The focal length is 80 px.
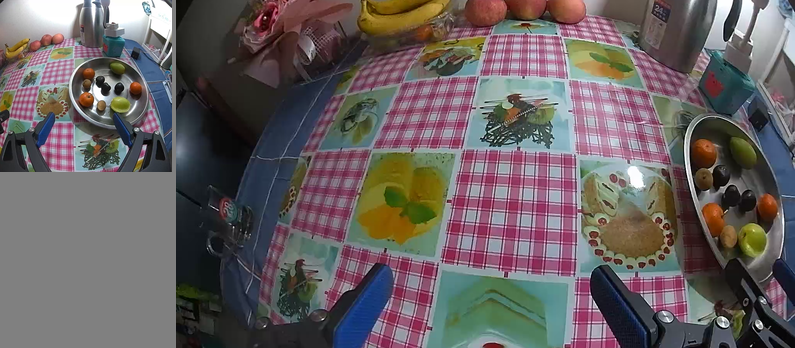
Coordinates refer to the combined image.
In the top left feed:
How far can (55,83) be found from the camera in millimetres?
255

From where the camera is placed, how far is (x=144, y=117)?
0.177 m

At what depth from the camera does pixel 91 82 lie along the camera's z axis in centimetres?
25.3

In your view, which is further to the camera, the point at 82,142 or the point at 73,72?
the point at 73,72

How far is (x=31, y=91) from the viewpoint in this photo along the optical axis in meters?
0.239

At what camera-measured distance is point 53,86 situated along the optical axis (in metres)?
0.247

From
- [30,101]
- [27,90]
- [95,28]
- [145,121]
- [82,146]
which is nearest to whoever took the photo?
[82,146]

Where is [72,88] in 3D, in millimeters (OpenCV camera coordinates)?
(-35, 7, 204)

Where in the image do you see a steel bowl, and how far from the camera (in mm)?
(97, 63), 275 mm

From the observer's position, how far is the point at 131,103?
20.5 cm

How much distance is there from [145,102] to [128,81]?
100mm

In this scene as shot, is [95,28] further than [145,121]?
Yes

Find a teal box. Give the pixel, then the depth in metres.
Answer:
(113, 46), 0.279 metres

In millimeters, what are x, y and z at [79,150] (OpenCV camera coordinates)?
(-12, 137, 134)

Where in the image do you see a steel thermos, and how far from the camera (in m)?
(91, 26), 0.291 m

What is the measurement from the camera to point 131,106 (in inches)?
7.86

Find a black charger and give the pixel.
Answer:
(135, 53)

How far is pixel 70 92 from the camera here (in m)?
0.195

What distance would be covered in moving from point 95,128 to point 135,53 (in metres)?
0.358

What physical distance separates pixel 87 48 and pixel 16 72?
0.396 m

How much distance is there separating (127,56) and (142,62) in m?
0.084
